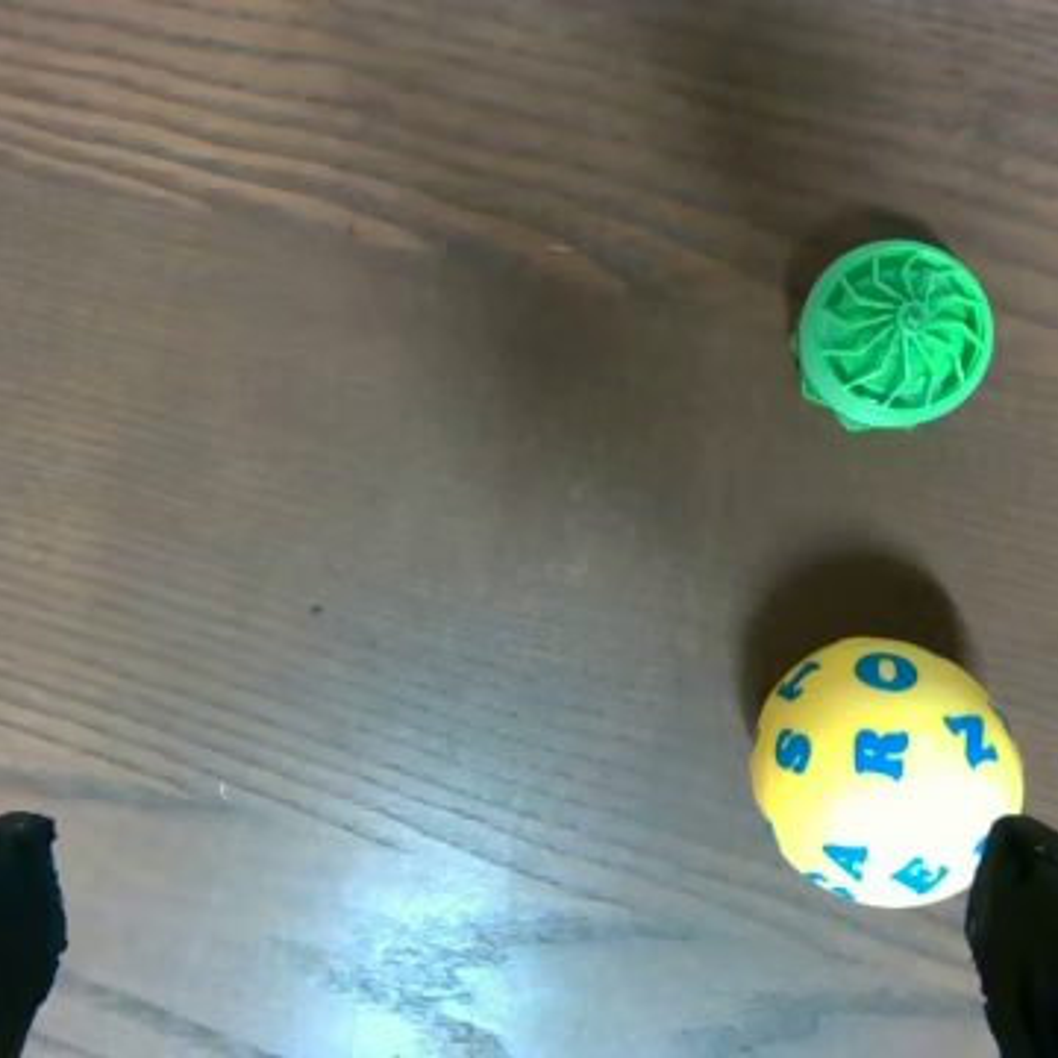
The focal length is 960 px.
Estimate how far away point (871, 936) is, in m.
0.276
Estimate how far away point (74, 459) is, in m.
0.303
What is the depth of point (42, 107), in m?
0.312
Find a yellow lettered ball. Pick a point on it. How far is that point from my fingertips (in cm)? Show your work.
Where the fingertips would meet: at (491, 868), depth ≈ 9.5 cm
Yellow lettered ball: at (883, 765), depth ≈ 21.8 cm
Forward = object depth − fingertip depth = 21.8 − 9.5 = 12.3 cm
Right of the fingertips ≈ 8.9 cm
Down from the fingertips ≈ 2.0 cm
Total distance = √(forward² + right² + down²) = √(12.3² + 8.9² + 2.0²) = 15.3 cm
